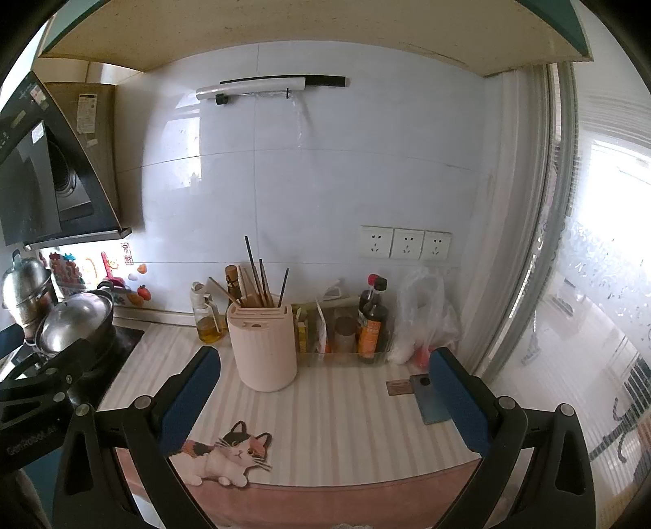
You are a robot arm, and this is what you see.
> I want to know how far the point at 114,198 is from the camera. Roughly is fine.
approximately 57cm
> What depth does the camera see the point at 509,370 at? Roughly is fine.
approximately 57cm
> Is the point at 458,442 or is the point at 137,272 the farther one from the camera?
the point at 137,272
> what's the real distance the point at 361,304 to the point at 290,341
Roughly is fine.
approximately 24cm
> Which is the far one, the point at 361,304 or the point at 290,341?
the point at 361,304
